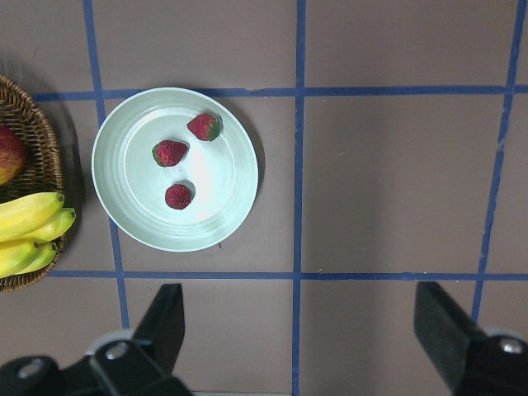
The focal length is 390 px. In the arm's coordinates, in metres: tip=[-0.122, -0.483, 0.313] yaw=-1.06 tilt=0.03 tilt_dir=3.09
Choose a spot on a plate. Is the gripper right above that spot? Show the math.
Plate: at (219, 169)
Going straight down, the gripper lands at: (290, 167)
Gap right in the picture ~ -0.086 m
Gap up in the picture ~ -0.001 m
Picture right, in the arm's axes = (cos(yaw), sin(yaw)) = (cos(-1.06), sin(-1.06)) = (0.489, -0.872)
Picture up, in the arm's axes = (-sin(yaw), cos(yaw)) = (0.872, 0.489)
Move = gap right * picture right + gap up * picture up = -0.086 * (0.489, -0.872) + (-0.001) * (0.872, 0.489) = (-0.043, 0.075) m
Target = tip + move = (-0.122, -0.483) + (-0.043, 0.075) = (-0.165, -0.408) m
Length of the move = sqrt((-0.043)**2 + 0.075**2) = 0.086 m
Lined up (within 0.02 m)? 0.086 >= 0.02, so no
